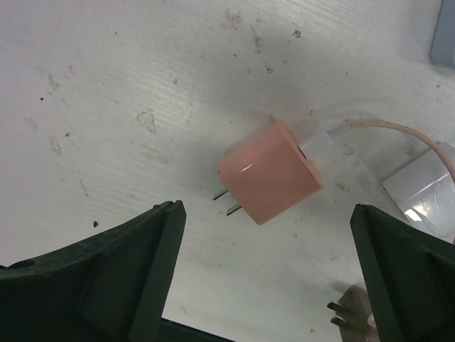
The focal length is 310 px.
Suppose wrapping paper unrolled sideways across the frame reached the white adapter at pixel (x=429, y=192) first and the pink plug at pixel (x=269, y=171) second. Which edge, right or left, did it start at?
Answer:
right
Starting your eye at the white adapter at pixel (x=429, y=192) in the image and moving it to the pink plug at pixel (x=269, y=171), does your gaze move left or right?
Answer:
left
